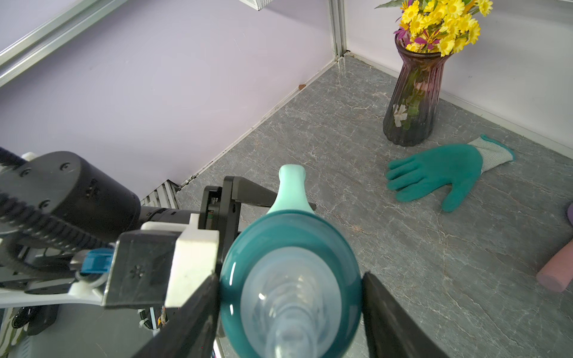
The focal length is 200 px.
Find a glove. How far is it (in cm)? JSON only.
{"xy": [454, 164], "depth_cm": 39.6}
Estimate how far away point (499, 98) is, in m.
0.410
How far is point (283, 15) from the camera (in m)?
0.543
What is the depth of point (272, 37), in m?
0.559
